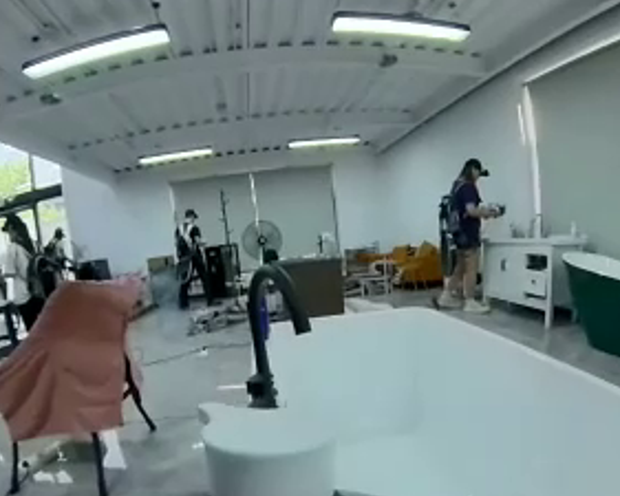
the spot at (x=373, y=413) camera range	4.0 ft.
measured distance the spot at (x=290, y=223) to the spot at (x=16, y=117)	13.9 ft.
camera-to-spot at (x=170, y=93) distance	12.3 ft.
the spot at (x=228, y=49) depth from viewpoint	10.3 ft.
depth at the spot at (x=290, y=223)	19.3 ft.
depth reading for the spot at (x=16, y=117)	9.3 ft.
